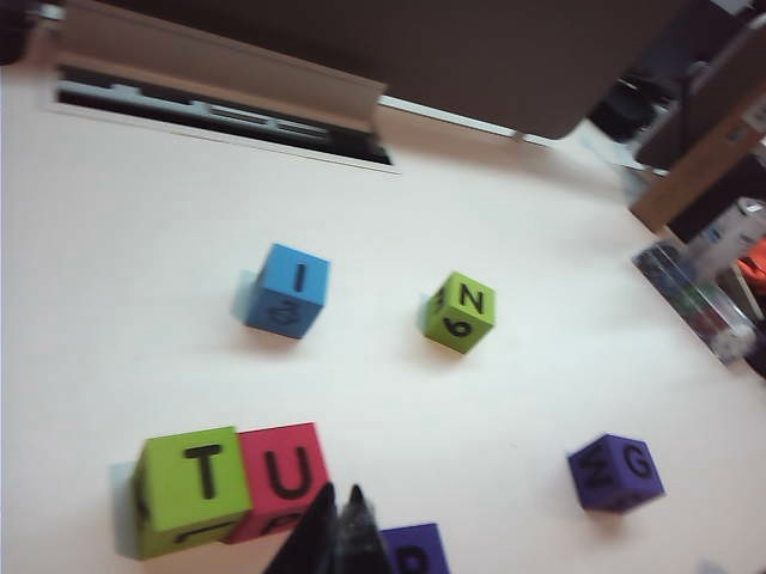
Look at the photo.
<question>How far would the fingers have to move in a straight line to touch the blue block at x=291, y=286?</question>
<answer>roughly 336 mm</answer>
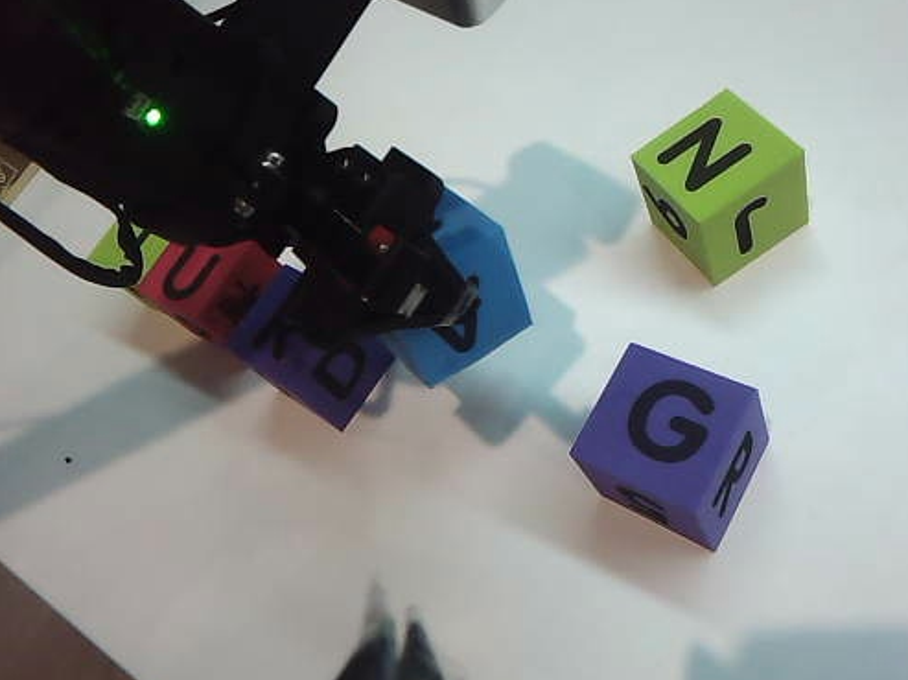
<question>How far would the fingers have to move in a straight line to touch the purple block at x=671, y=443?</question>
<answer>roughly 216 mm</answer>
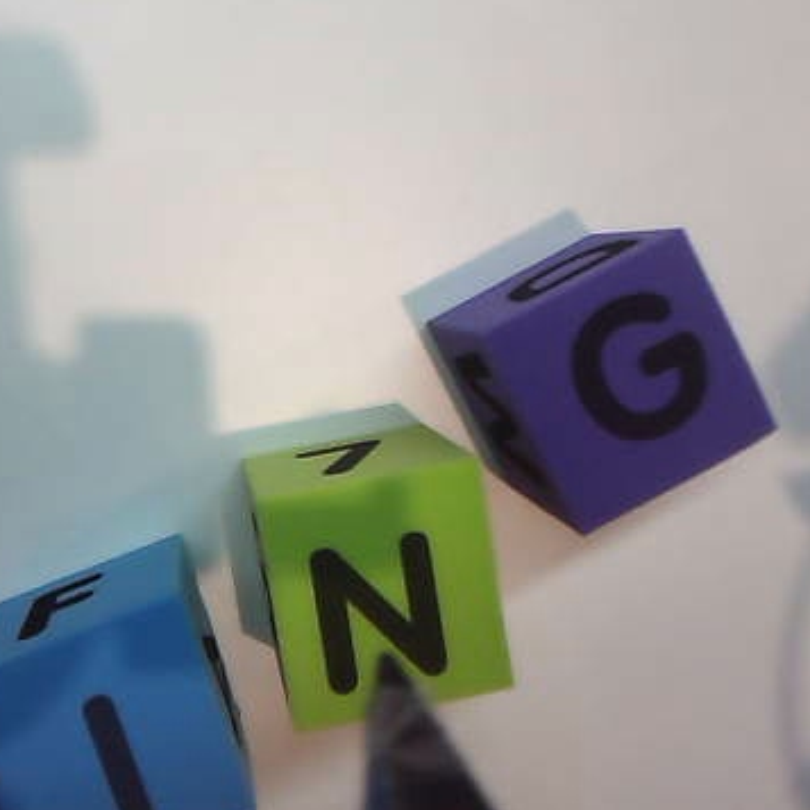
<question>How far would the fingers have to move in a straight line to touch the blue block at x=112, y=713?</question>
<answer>roughly 135 mm</answer>
